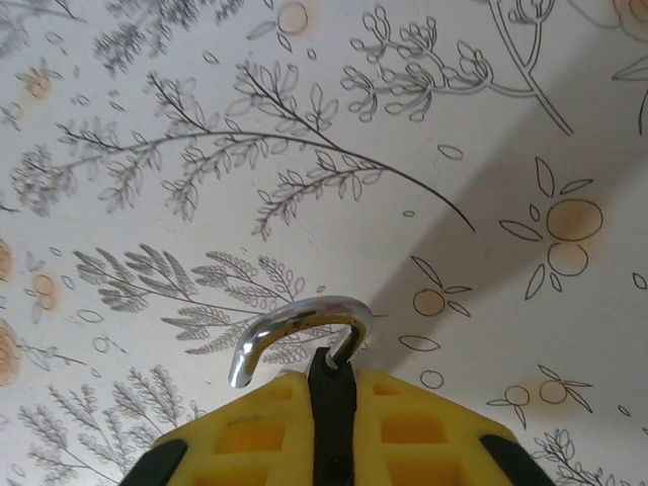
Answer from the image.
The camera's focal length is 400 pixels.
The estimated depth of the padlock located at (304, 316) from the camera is 8.5 centimetres.
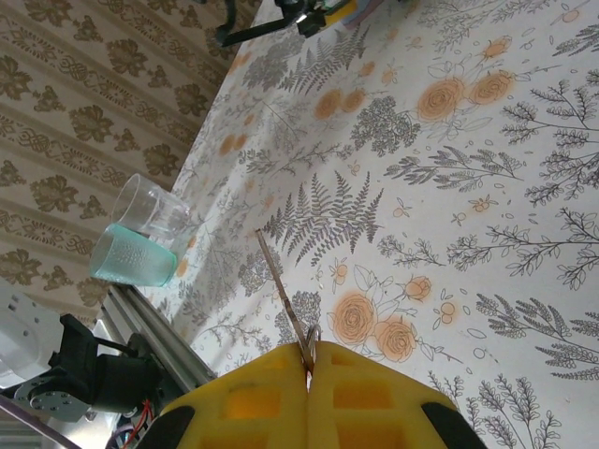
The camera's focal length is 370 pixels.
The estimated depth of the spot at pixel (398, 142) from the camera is 32.0 centimetres.
